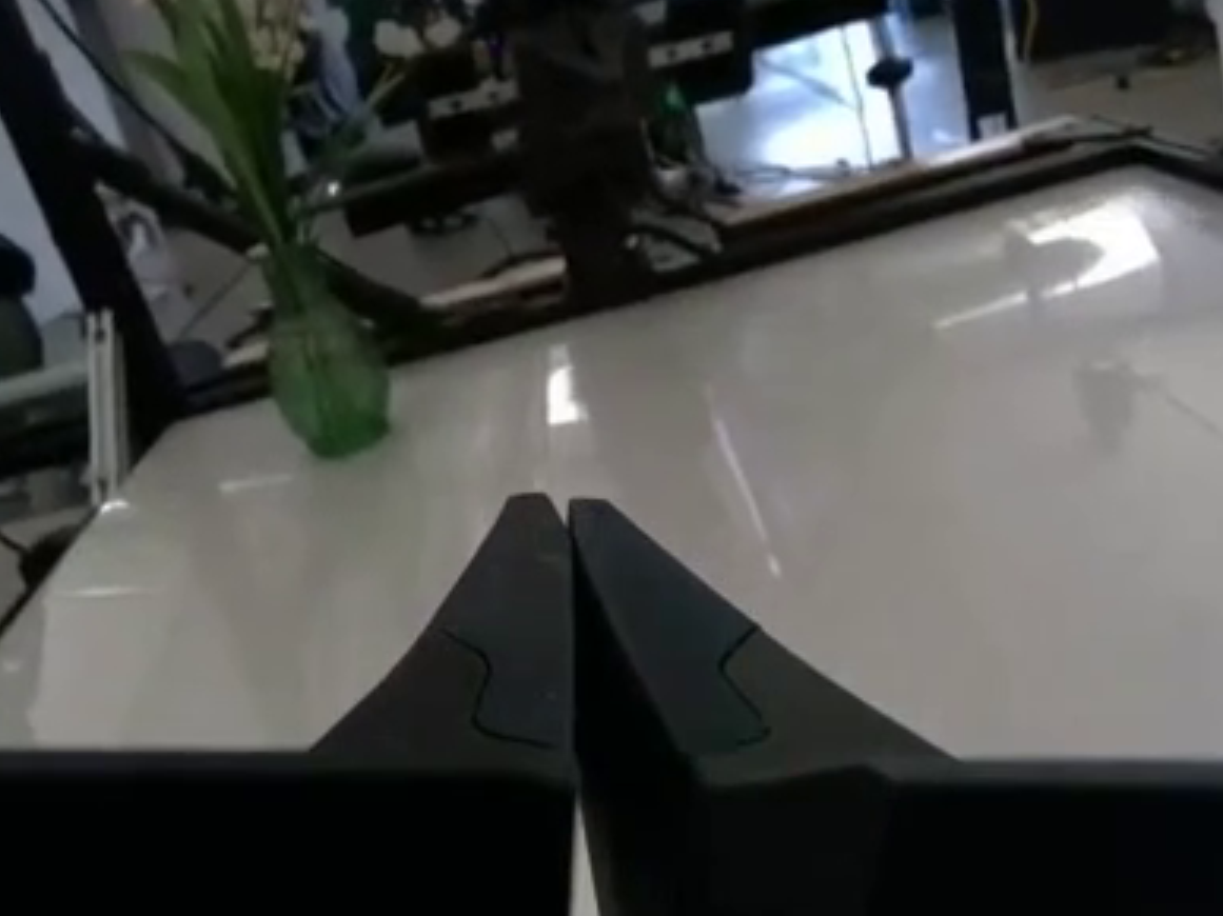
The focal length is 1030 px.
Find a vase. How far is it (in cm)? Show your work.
Pixel: (327, 374)
Edges: (265, 253), (363, 448)
Size in the image = √((363 - 265)² + (448 - 253)²) = 218 px
Real size ≈ 13.2 cm
Distance from the camera = focal length × real size / size in the image = 1030 × 13.2 / 218 = 62.4 cm
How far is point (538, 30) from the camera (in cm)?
55.1
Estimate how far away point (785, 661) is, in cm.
7.0
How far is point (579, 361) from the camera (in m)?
0.67
